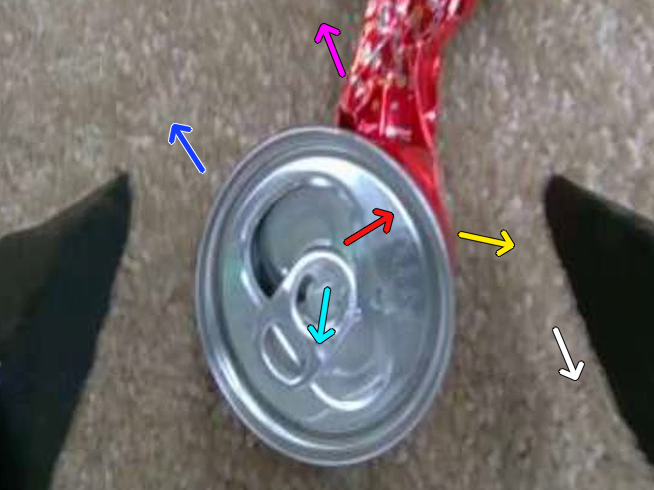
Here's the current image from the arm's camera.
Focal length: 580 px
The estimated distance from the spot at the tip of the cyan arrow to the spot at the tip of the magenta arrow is 7.1 centimeters.
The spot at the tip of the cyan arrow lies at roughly 12.8 centimeters from the camera.
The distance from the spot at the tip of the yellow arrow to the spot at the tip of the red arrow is 3.7 centimeters.
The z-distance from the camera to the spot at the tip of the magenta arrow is 16.3 centimeters.
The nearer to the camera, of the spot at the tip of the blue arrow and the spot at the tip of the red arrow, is the spot at the tip of the red arrow.
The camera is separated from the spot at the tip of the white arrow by 13.9 centimeters.
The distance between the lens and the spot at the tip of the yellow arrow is 14.7 centimeters.
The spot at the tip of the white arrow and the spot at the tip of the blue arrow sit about 11.2 centimeters from each other.
